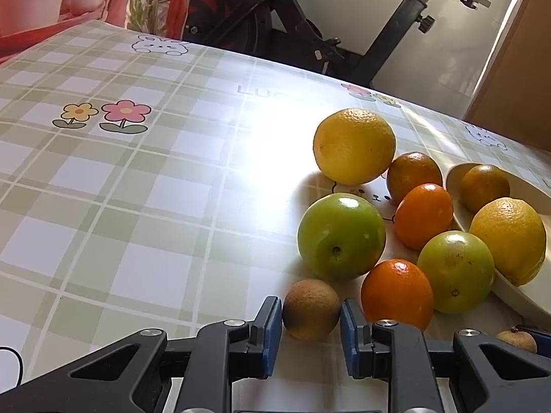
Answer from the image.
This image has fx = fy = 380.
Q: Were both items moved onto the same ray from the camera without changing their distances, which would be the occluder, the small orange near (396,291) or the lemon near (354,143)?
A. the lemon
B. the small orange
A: B
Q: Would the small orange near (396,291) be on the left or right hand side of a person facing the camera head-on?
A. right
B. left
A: B
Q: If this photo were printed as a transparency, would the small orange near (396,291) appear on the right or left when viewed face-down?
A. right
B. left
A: B
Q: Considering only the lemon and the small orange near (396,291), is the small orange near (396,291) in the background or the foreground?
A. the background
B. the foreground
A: B
